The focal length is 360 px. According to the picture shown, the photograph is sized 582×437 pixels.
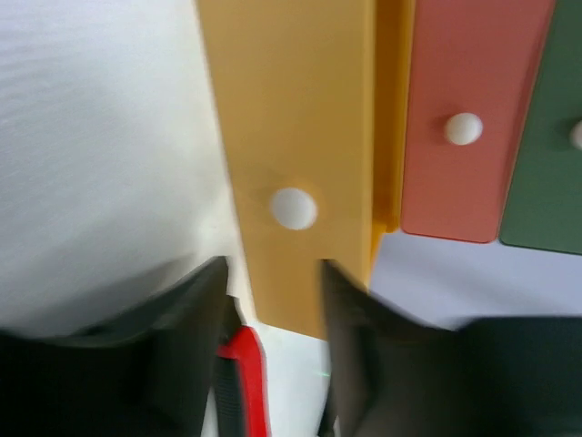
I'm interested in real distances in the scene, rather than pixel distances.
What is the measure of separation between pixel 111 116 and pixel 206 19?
58 mm

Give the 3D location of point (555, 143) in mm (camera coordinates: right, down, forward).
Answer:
(173, -52, 227)

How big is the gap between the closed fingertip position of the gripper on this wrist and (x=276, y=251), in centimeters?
3.1

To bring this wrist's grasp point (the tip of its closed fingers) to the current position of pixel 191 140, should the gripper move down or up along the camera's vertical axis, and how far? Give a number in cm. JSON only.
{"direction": "up", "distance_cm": 4.9}

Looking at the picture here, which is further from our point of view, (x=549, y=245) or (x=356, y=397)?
(x=549, y=245)

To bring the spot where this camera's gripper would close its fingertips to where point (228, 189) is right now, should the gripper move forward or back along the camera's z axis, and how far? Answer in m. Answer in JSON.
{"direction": "forward", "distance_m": 0.020}

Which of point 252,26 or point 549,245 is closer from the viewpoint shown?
point 252,26

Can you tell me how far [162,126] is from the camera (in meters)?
0.121

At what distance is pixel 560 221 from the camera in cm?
25.4

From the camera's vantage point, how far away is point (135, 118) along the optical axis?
0.358 feet

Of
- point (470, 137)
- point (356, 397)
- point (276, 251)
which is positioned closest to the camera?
point (356, 397)

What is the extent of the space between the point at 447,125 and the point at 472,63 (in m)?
0.040

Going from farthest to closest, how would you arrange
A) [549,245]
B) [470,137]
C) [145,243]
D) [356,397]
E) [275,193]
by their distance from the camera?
[549,245] > [470,137] > [275,193] > [145,243] > [356,397]

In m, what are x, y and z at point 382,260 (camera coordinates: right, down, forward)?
(0.204, 0.079, 0.765)

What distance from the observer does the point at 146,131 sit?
0.375 feet

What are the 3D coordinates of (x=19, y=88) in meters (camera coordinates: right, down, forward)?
(-0.058, -0.029, 0.077)

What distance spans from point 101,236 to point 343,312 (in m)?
0.071

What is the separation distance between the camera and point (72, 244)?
0.093 meters

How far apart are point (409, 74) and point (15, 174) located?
0.230 meters

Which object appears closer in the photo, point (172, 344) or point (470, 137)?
point (172, 344)

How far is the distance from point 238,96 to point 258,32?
0.083 ft

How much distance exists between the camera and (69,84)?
87 millimetres

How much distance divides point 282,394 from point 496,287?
0.590 meters

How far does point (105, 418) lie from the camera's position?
56 millimetres

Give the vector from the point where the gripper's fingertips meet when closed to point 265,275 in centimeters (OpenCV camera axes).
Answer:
(-0.6, 1.1, 4.5)

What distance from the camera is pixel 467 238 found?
286 mm

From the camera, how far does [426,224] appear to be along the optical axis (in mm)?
294
